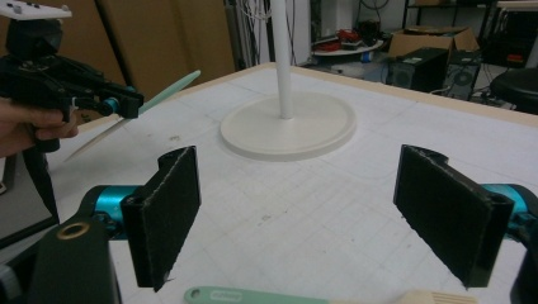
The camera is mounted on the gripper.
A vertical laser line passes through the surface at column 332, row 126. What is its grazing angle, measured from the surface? 89°.
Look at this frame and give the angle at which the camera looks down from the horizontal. 32°.
